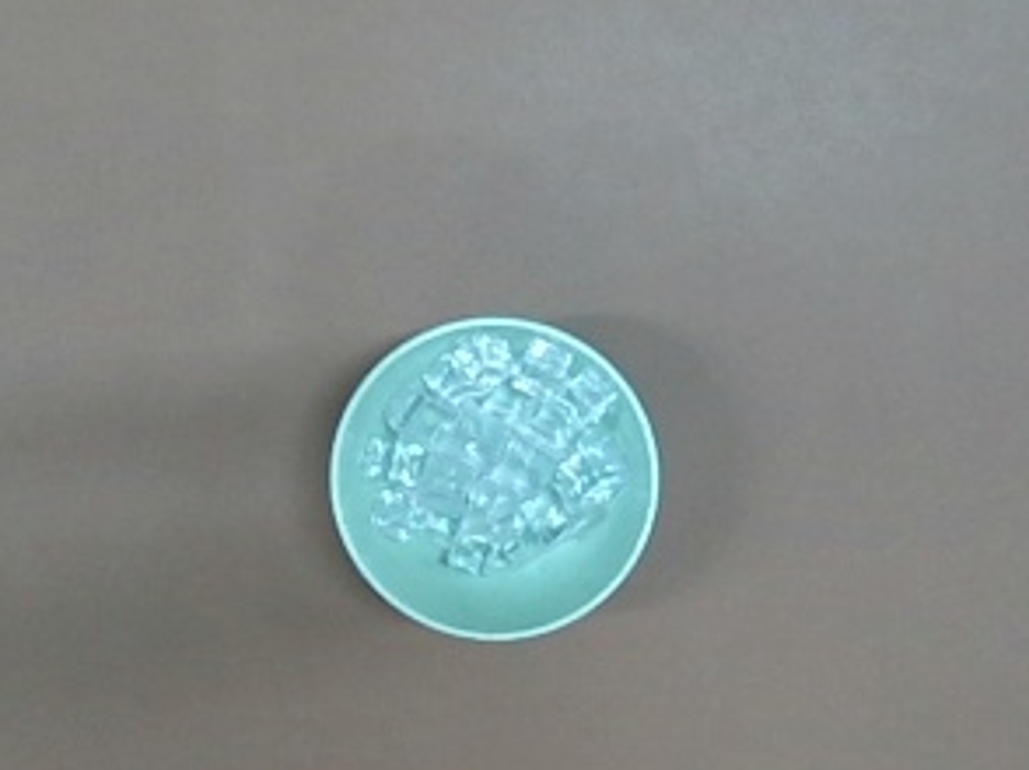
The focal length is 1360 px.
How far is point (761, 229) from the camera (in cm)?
58.6
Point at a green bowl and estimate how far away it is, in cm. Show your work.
Position in the image: (551, 593)
Endpoints: (330, 479), (656, 479)
Apparent size = 656 − 330 = 326 px
True size ≈ 13.4 cm
Depth = focal length × true size ÷ apparent size = 1360 × 13.4 ÷ 326 = 55.9 cm
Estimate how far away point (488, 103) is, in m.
0.58
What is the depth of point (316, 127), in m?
0.58
